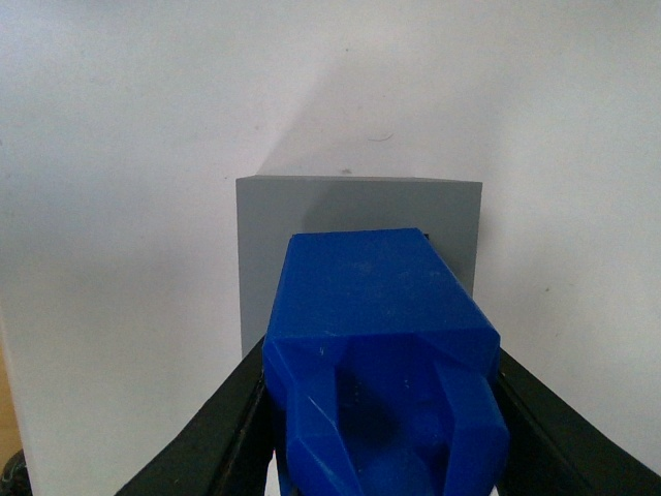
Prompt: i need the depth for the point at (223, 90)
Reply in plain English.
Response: In this image, the depth of the point at (223, 90) is roughly 21.6 centimeters.

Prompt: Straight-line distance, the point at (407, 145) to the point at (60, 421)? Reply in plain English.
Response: The distance of the point at (407, 145) from the point at (60, 421) is about 25.3 centimeters.

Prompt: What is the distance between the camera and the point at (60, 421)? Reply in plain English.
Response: The camera is separated from the point at (60, 421) by 23.5 centimeters.

